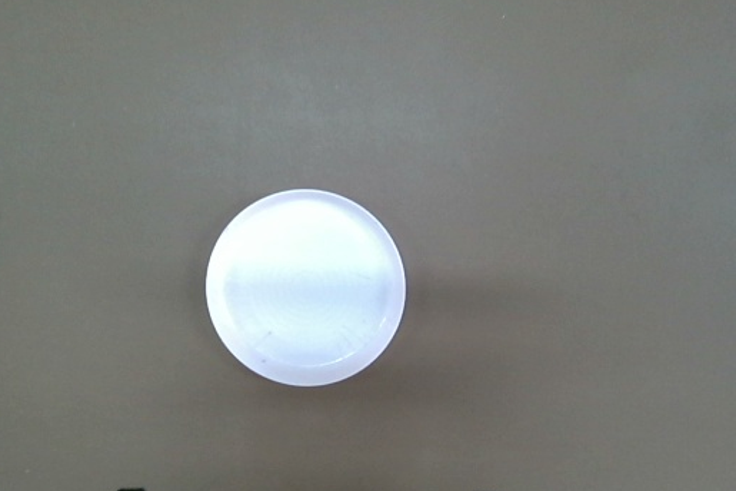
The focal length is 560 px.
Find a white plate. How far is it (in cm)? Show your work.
Position in the image: (305, 287)
Opposite edges: (235, 217), (375, 357)
Apparent span = sqrt((375 - 235)**2 + (357 - 217)**2) = 198 px
Actual span ~ 18.4 cm
Depth = focal length * actual span / apparent span = 560 * 18.4 / 198 = 52.0 cm
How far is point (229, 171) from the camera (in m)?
0.509
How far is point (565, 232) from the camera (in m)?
0.526
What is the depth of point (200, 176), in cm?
51.0
